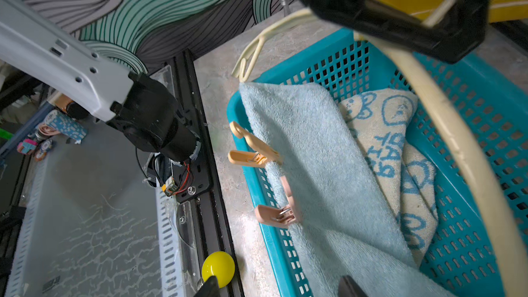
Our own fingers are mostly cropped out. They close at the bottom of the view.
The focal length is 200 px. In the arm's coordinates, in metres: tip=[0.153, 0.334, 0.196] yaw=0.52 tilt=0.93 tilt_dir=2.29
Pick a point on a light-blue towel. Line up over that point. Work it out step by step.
Light-blue towel: at (323, 183)
Where the gripper would land: (302, 281)
Offset right in the picture ≈ 0.027 m
Offset up in the picture ≈ 0.096 m
Picture right, in the arm's axes = (cos(yaw), sin(yaw)) = (cos(0.52), sin(0.52)) = (0.868, 0.497)
Picture up, in the arm's axes = (-sin(yaw), cos(yaw)) = (-0.497, 0.868)
Move = offset right × picture right + offset up × picture up = 0.027 × (0.868, 0.497) + 0.096 × (-0.497, 0.868) = (-0.024, 0.097) m
New position = tip + move = (0.153, 0.334) + (-0.024, 0.097) = (0.129, 0.431) m
Distance to move = √((-0.024)² + 0.097²) = 0.100 m
Lined up before the move (within 0.02 m)? 0.100 ≥ 0.02, so no
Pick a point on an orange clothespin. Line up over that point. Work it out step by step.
Orange clothespin: at (261, 147)
Where the gripper would land: (302, 281)
Offset right in the picture ≈ -0.023 m
Offset up in the picture ≈ 0.101 m
Picture right, in the arm's axes = (cos(yaw), sin(yaw)) = (cos(0.52), sin(0.52)) = (0.868, 0.497)
Picture up, in the arm's axes = (-sin(yaw), cos(yaw)) = (-0.497, 0.868)
Move = offset right × picture right + offset up × picture up = -0.023 × (0.868, 0.497) + 0.101 × (-0.497, 0.868) = (-0.070, 0.076) m
New position = tip + move = (0.153, 0.334) + (-0.070, 0.076) = (0.083, 0.410) m
Distance to move = √((-0.070)² + 0.076²) = 0.103 m
Lined up before the move (within 0.02 m)? 0.103 ≥ 0.02, so no
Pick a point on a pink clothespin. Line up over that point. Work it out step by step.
Pink clothespin: at (271, 216)
Where the gripper would land: (302, 281)
Offset right in the picture ≈ -0.016 m
Offset up in the picture ≈ 0.045 m
Picture right, in the arm's axes = (cos(yaw), sin(yaw)) = (cos(0.52), sin(0.52)) = (0.868, 0.497)
Picture up, in the arm's axes = (-sin(yaw), cos(yaw)) = (-0.497, 0.868)
Move = offset right × picture right + offset up × picture up = -0.016 × (0.868, 0.497) + 0.045 × (-0.497, 0.868) = (-0.036, 0.031) m
New position = tip + move = (0.153, 0.334) + (-0.036, 0.031) = (0.117, 0.365) m
Distance to move = √((-0.036)² + 0.031²) = 0.048 m
Lined up before the move (within 0.02 m)? 0.048 ≥ 0.02, so no
